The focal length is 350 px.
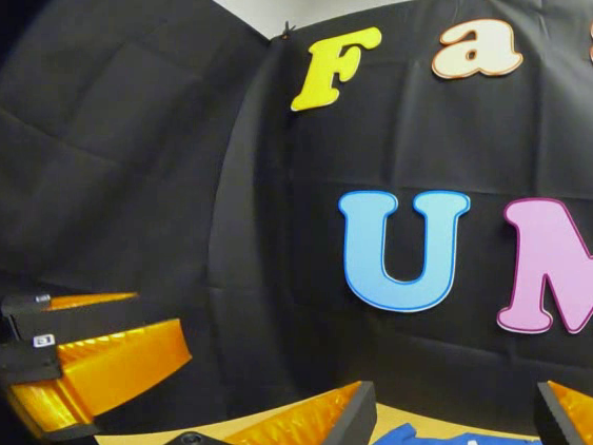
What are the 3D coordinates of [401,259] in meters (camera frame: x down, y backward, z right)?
(0.099, -0.750, 0.243)

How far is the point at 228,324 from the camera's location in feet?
3.302

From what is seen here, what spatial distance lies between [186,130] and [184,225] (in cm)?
31.2

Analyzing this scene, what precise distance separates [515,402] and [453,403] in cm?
15.8

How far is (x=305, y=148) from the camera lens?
1.030 m

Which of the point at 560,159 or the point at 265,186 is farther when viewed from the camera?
the point at 265,186

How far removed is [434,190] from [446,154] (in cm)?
10.2

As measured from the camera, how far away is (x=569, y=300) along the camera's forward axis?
46.4 centimetres

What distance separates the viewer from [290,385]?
3.382 ft

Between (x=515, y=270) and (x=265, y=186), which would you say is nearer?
(x=515, y=270)

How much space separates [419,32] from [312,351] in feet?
3.744

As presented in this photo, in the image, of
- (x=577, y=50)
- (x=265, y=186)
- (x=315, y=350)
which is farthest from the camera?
(x=265, y=186)

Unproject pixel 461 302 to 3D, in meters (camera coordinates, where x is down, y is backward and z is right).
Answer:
(0.197, -0.636, 0.344)

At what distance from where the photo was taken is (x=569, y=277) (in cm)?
46.9

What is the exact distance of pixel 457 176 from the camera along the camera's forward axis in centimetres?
68.1

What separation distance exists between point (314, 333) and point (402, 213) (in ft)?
1.573

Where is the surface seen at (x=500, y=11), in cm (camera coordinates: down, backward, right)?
(-72.4, -66.9, 48.8)

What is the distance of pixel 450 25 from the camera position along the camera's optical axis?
774 mm

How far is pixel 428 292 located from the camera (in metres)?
0.691

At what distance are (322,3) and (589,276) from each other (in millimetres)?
1693

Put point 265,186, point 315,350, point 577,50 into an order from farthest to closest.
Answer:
point 265,186 > point 315,350 > point 577,50

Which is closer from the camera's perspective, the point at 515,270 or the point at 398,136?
the point at 515,270

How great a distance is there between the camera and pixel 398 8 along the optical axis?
2.997 feet
